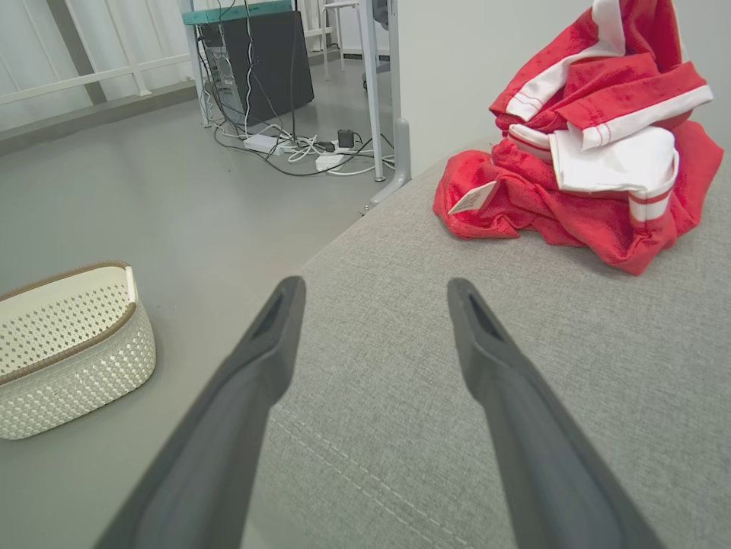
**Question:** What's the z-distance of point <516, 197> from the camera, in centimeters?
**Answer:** Approx. 25.9 centimeters

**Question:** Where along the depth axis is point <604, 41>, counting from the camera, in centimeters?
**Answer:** Approx. 24.0 centimeters

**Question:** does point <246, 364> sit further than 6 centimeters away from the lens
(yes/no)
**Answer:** Yes

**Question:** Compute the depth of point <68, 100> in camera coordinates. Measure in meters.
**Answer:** Approx. 1.857 meters

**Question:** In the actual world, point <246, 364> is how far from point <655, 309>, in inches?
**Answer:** Approx. 8.9 inches

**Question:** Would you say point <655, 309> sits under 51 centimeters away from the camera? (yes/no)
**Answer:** Yes

